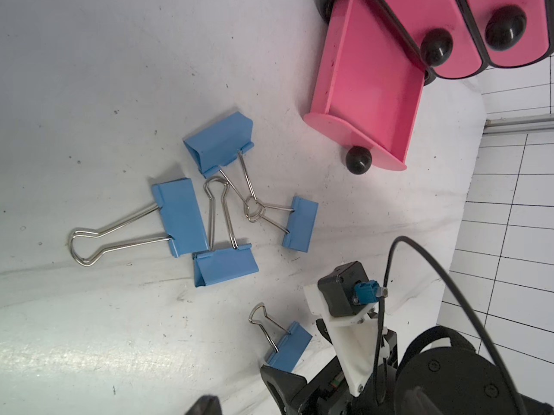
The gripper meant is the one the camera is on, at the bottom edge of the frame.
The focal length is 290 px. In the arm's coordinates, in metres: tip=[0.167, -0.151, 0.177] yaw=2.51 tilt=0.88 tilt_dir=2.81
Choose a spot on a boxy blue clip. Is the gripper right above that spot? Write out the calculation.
Boxy blue clip: at (216, 145)
Spot straight below the gripper: (122, 280)
Error right in the picture ≈ 0.070 m
Error up in the picture ≈ 0.086 m
Picture right, in the arm's axes = (cos(yaw), sin(yaw)) = (cos(2.51), sin(2.51)) = (-0.807, 0.590)
Picture up, in the arm's axes = (-sin(yaw), cos(yaw)) = (-0.590, -0.807)
Move = error right * picture right + error up * picture up = 0.070 * (-0.807, 0.590) + 0.086 * (-0.590, -0.807) = (-0.107, -0.028) m
New position = tip + move = (0.167, -0.151) + (-0.107, -0.028) = (0.060, -0.179) m
Distance to move = sqrt((-0.107)^2 + (-0.028)^2) = 0.111 m
Lined up (within 0.02 m)? 0.111 >= 0.02, so no
